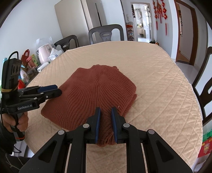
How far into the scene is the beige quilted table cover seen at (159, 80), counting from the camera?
The distance from the camera to the beige quilted table cover seen at (159, 80) is 19.1 cm.
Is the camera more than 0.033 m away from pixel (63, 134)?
yes
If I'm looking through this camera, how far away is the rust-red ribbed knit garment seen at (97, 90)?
From the viewpoint of this photo, the rust-red ribbed knit garment seen at (97, 90) is 15.3 cm away.
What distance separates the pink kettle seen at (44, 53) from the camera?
The camera sees the pink kettle seen at (44, 53) at a depth of 59.3 cm.
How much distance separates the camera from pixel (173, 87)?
Seen from the camera, pixel (173, 87) lies at a depth of 16.1 cm.
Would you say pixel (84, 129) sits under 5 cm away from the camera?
no
